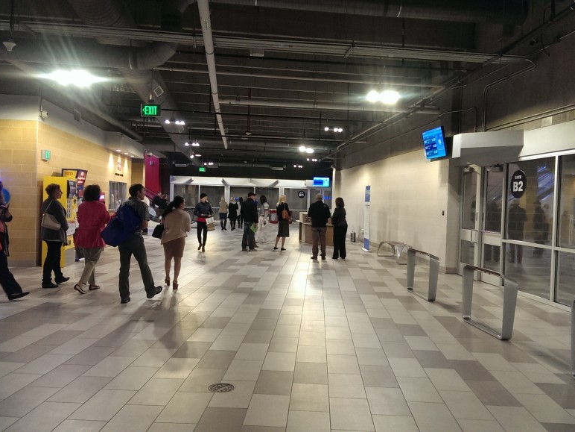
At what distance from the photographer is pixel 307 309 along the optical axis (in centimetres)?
569

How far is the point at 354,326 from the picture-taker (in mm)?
4959

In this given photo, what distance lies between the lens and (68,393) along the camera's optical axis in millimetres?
3093

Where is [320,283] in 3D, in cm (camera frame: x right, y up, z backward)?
(60, -121, -751)

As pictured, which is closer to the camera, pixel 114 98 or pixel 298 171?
pixel 114 98

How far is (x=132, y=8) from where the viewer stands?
680cm

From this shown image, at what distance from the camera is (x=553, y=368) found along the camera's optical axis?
12.6ft

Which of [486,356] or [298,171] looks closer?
[486,356]

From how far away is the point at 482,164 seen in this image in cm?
798

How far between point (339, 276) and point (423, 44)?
4.69 metres

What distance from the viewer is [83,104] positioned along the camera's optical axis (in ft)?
33.2

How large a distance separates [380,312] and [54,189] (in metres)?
5.20

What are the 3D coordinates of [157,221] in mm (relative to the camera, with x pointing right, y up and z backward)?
(-6738, -273, -21560)

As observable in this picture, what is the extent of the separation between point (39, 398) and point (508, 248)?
7.36 m

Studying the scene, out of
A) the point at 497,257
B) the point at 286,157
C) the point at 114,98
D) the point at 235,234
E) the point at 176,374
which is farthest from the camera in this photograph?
the point at 286,157

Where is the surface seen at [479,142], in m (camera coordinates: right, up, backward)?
(3.19, 1.21, -6.90)

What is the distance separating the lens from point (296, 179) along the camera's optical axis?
27.2 meters

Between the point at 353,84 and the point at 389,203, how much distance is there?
393 cm

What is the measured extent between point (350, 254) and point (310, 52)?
6.75m

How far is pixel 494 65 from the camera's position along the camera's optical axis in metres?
7.56

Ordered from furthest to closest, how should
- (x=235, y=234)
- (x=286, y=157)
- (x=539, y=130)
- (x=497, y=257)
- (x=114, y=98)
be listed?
(x=286, y=157)
(x=235, y=234)
(x=114, y=98)
(x=497, y=257)
(x=539, y=130)

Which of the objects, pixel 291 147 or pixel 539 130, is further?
pixel 291 147

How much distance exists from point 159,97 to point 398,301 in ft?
22.3
